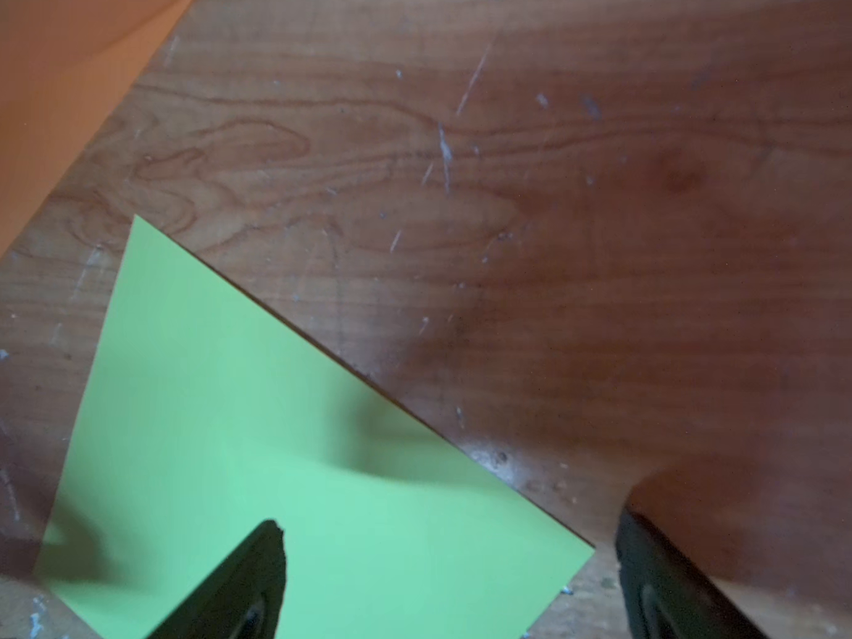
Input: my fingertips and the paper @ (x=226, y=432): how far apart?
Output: Roughly 8cm.
